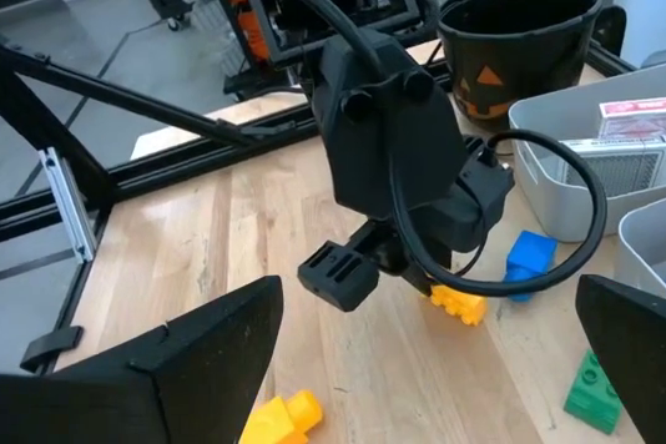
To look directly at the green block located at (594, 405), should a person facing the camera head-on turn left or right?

left

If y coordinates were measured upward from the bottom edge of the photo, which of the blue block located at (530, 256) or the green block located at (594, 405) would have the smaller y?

the green block

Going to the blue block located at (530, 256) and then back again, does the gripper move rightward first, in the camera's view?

yes

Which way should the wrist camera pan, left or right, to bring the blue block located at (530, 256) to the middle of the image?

right

